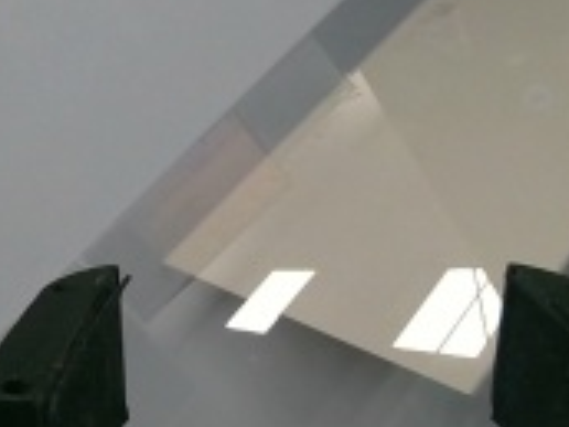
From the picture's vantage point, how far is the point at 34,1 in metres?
0.43

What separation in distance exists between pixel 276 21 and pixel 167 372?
0.20m

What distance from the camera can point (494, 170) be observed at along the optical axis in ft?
0.93

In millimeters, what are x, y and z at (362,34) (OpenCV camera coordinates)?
(36, -84, 353)

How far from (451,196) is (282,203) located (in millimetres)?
65

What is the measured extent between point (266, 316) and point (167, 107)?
0.13 metres

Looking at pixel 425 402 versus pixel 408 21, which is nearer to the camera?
pixel 425 402

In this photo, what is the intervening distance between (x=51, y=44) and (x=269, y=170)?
170 millimetres

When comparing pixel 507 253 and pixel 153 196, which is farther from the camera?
pixel 153 196

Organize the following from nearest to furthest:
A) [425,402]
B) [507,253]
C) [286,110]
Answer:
[425,402] → [507,253] → [286,110]

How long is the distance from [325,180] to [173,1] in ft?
0.55

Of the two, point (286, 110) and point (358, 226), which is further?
point (286, 110)

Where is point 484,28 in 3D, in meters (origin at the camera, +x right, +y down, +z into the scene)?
(0.089, -0.083, 0.340)

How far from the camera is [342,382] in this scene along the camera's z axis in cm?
23.6

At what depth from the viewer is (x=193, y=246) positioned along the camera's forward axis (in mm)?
284

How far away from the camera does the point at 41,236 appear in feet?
0.99

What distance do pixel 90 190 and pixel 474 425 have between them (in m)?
0.19

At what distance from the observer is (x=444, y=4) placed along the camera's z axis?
35.7cm

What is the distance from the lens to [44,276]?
287 millimetres

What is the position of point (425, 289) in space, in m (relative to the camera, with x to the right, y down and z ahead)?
(0.049, 0.027, 0.254)

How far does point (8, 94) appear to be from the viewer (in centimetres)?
37.3

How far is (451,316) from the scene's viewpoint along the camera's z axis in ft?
0.81

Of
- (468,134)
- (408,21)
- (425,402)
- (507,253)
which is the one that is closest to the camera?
(425,402)
